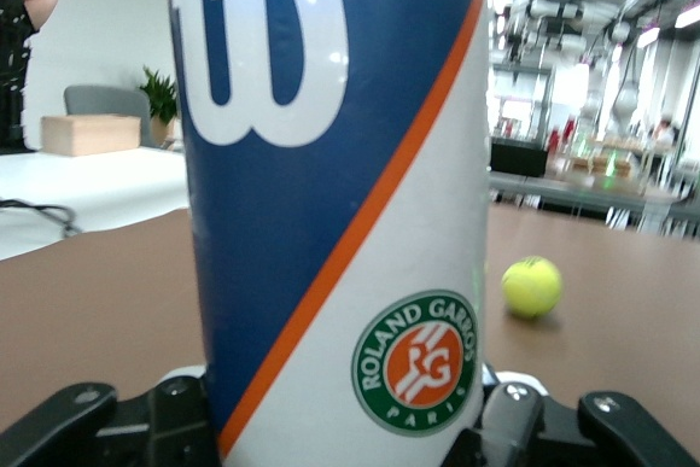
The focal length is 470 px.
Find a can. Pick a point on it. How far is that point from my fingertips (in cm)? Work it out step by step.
Where the fingertips would meet: pixel (360, 359), depth ≈ 16.4 cm
Can: pixel (331, 17), depth ≈ 6.9 cm
Ahead = object depth - fingertip depth = 6.9 - 16.4 = -9.5 cm
Right of the fingertips ≈ 0.2 cm
Down from the fingertips ≈ -8.7 cm
Straight-line distance = √(ahead² + right² + down²) = √((-9.5)² + 0.2² + (-8.7)²) = 12.9 cm
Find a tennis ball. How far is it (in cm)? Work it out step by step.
Position in the image: (532, 285)
Opposite edges: (532, 256), (532, 316)
Apparent size = 316 - 256 = 60 px
True size ≈ 7.1 cm
Depth = focal length · true size / apparent size = 470 · 7.1 / 60 = 55.6 cm
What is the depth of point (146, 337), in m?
0.41
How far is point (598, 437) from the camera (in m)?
0.10
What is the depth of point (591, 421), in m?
0.10
